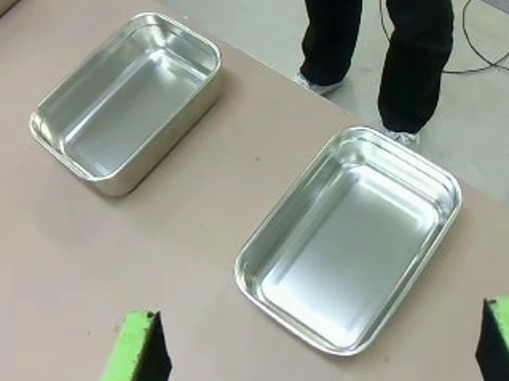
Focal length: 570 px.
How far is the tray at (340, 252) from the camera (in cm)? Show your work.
True size ≈ 13.0 cm
Edges: (289, 192), (413, 285)
Apparent size = √((413 − 289)² + (285 − 192)²) = 155 px
Depth = focal length × true size / apparent size = 570 × 13.0 / 155 = 47.8 cm
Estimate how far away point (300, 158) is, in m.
0.558
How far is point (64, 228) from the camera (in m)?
0.534
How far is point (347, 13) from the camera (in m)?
1.373
